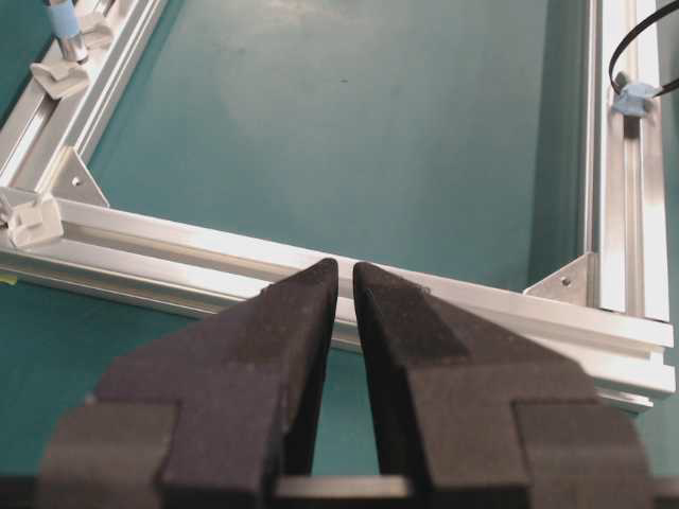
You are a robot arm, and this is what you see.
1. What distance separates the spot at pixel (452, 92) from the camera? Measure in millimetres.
365 millimetres.
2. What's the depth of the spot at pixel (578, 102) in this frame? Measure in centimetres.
36.6 centimetres.
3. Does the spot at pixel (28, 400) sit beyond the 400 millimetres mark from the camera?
No.
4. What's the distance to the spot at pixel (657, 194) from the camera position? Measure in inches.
11.9 inches.
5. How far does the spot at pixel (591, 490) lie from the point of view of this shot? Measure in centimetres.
6.5 centimetres.
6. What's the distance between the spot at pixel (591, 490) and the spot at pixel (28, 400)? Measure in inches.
10.0 inches.
